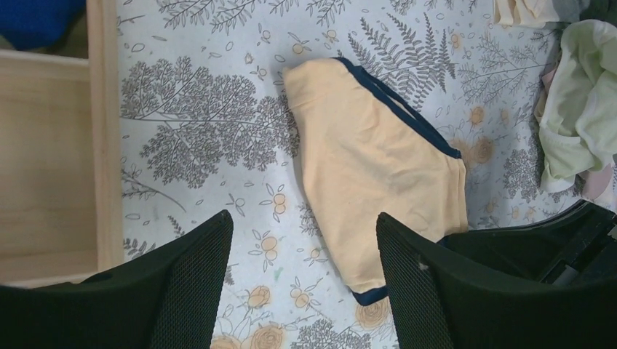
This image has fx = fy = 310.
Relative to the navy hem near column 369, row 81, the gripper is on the left.
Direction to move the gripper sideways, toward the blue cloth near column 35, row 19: left.
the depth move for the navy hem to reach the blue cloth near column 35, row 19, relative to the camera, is closer
